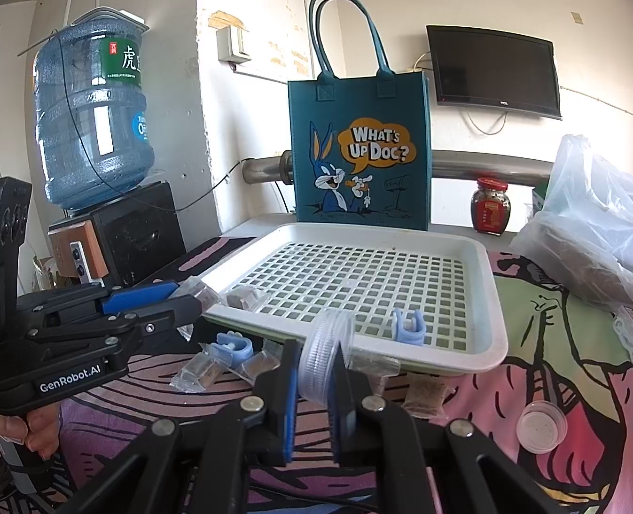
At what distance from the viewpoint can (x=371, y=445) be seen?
6.4 centimetres

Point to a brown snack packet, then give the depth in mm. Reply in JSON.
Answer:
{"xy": [239, 297], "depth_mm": 279}

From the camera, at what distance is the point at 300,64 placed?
884mm

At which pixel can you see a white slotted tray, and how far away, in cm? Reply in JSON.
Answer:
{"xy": [495, 304], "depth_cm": 21.8}

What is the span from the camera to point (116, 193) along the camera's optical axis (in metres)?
0.446

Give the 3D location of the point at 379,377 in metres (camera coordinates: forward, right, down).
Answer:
(0.173, 0.041, 0.078)

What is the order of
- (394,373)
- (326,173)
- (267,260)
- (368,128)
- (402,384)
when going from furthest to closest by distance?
(326,173) → (368,128) → (267,260) → (402,384) → (394,373)

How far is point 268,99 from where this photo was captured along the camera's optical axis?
2.376 ft

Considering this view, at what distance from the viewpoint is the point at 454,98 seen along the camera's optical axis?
47.22 inches

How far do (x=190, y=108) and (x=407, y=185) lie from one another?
46.7 centimetres

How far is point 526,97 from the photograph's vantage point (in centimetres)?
103.1

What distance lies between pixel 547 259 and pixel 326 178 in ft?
1.319

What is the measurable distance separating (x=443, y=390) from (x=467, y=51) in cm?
161.1

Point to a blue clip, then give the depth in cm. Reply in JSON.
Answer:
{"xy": [408, 325], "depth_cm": 22.2}

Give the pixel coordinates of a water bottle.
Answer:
(90,114)

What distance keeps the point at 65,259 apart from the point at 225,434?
590 mm

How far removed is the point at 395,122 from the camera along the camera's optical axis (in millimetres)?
444

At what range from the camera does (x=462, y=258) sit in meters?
0.354

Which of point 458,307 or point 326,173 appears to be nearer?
point 458,307

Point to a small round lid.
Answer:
[540, 430]

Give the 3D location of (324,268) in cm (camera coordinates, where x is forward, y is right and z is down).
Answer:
(36.4, 0.9, 1.5)

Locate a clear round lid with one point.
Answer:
[323,361]
